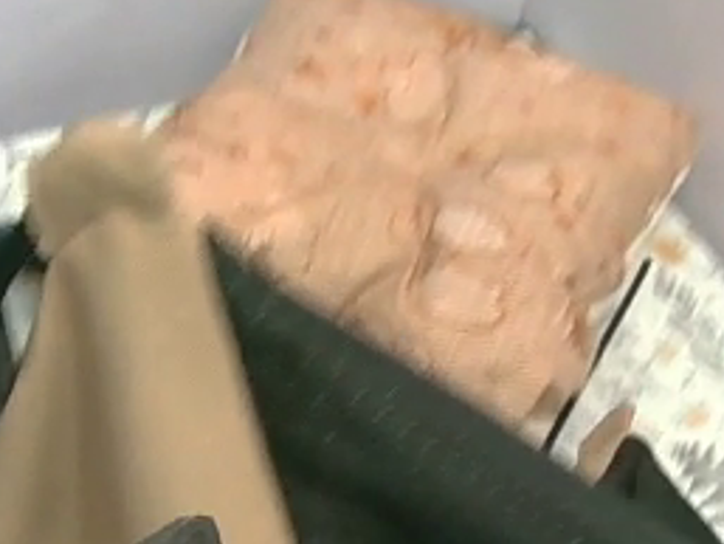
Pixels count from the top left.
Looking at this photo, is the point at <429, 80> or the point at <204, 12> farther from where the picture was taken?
The point at <204, 12>

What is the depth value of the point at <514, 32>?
Approx. 106.3 centimetres

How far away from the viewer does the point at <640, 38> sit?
Approx. 90.7 centimetres

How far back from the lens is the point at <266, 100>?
Approx. 75.0 centimetres

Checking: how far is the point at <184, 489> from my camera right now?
Approx. 24.8 centimetres

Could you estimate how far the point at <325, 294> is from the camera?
Approx. 68.5 centimetres

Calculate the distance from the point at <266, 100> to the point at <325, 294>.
Approx. 14.6 centimetres

